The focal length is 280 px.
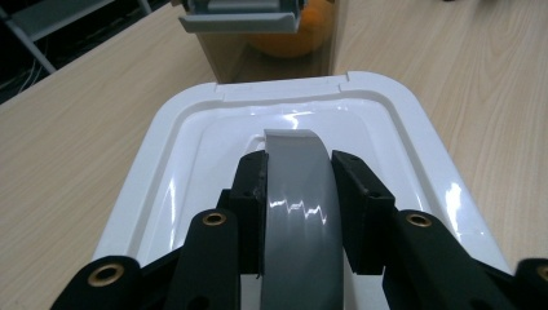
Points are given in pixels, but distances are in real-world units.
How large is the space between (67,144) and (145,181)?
0.215m

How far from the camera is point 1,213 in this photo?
260mm

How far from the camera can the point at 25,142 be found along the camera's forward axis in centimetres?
32.1

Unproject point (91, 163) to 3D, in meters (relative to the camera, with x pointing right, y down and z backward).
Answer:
(-0.187, 0.008, -0.285)

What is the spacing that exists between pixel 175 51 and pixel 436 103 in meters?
0.346

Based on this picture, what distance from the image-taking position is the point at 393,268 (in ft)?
0.218

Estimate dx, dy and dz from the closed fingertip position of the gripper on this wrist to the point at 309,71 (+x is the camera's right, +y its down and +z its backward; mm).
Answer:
(24, -87, -153)

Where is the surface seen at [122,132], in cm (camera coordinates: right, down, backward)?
(-16.8, -2.5, -30.9)

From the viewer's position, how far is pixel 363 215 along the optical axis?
0.072 m

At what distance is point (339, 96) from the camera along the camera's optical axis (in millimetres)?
179

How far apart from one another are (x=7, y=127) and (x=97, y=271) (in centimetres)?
41.8

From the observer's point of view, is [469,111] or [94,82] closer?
[469,111]

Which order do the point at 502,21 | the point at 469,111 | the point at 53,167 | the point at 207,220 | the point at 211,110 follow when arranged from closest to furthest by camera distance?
the point at 207,220 < the point at 211,110 < the point at 469,111 < the point at 53,167 < the point at 502,21

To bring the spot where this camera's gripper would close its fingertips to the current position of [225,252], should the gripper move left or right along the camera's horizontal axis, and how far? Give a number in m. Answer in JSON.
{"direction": "left", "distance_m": 0.019}

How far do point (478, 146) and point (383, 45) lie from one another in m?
0.174

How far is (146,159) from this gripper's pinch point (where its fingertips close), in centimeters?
10.5

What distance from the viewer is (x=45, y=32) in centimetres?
160.7

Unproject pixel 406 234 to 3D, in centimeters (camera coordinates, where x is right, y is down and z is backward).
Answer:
(3.0, 1.8, -6.3)

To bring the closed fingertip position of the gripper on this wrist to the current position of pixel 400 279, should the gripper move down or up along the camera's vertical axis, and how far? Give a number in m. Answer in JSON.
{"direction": "down", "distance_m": 0.021}

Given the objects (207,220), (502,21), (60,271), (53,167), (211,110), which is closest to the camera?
(207,220)

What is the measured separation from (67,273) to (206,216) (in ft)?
0.714

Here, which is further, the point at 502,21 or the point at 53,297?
the point at 502,21

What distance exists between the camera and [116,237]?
0.440ft

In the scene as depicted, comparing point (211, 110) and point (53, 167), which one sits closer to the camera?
point (211, 110)

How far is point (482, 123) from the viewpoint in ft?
0.825

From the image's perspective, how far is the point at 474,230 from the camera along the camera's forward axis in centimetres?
10.4

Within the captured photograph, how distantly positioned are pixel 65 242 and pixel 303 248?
0.806ft
